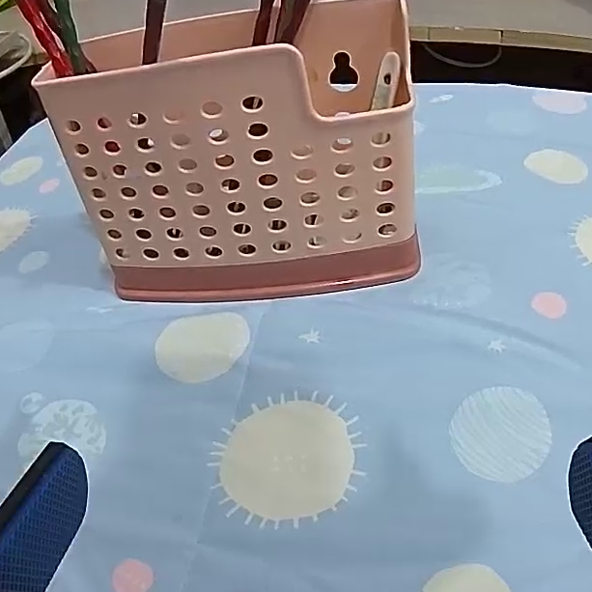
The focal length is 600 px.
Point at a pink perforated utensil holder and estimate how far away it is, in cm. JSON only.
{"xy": [226, 171], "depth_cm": 28.7}
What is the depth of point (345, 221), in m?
0.31
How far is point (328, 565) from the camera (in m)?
0.23
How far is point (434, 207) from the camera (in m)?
0.38
